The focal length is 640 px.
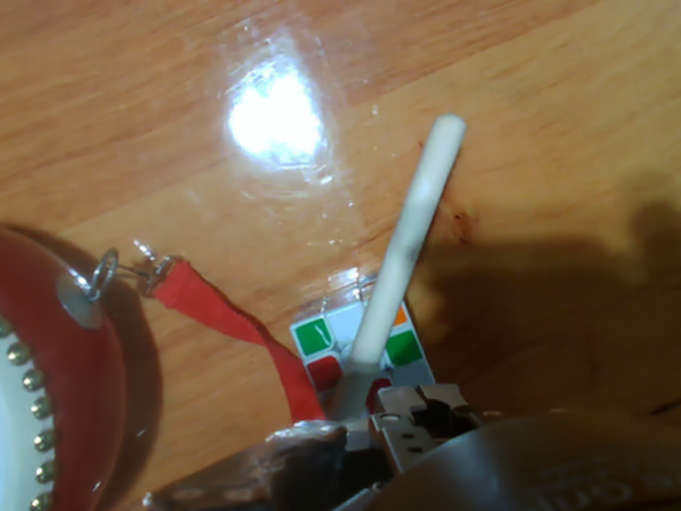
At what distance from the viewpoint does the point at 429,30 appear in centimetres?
34.0

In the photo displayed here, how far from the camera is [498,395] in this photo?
362 millimetres

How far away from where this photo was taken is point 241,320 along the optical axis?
351mm

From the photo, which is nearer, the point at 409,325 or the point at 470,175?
the point at 409,325

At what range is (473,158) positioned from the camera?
0.347 metres

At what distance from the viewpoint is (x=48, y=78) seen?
0.344 m

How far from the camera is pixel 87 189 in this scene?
0.350m

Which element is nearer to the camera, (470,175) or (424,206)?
(424,206)

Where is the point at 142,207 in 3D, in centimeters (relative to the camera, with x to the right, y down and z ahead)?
(-11.0, -2.6, 35.1)

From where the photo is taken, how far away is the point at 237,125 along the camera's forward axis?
1.135ft

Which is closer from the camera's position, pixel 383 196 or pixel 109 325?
pixel 109 325

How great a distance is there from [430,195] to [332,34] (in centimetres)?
11.6

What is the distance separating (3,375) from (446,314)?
221 mm

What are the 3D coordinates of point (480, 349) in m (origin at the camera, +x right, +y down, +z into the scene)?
(0.077, 0.052, 0.359)

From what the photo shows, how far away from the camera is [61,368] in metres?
0.266

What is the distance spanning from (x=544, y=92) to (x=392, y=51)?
8.2 cm

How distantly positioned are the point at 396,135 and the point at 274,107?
67mm

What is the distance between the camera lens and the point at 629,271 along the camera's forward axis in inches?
13.94

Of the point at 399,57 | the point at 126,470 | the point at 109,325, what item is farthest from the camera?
the point at 126,470

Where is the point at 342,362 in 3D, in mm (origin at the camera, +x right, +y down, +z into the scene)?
(1, 51, 303)

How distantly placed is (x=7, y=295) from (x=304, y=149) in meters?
0.164

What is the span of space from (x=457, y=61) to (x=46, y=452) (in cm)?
27.0

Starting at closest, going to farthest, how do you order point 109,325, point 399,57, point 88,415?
point 88,415 < point 109,325 < point 399,57
